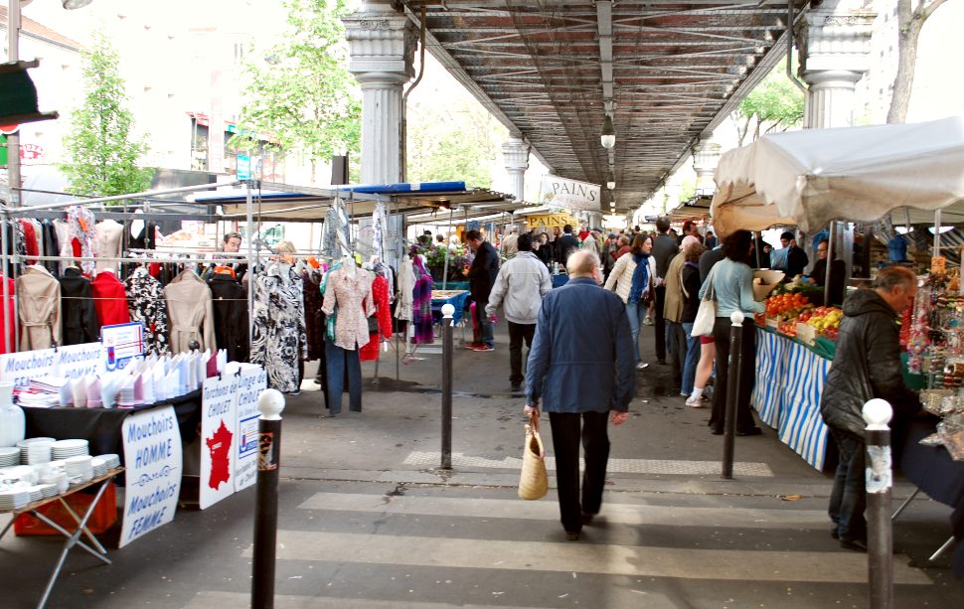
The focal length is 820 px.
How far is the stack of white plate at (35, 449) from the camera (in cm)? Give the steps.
Edges: (19, 451), (51, 451)
True size ≈ 18.6 cm
Size in the image = 51 − 19 = 32 px
Distance = focal length × true size ÷ size in the image = 820 × 18.6 ÷ 32 = 476.6 cm
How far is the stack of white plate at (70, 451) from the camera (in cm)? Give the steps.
Edges: (51, 451), (88, 446)
True size ≈ 21.9 cm
Size in the image = √((88 − 51)² + (451 − 446)²) = 37 px
Distance = focal length × true size ÷ size in the image = 820 × 21.9 ÷ 37 = 485.4 cm
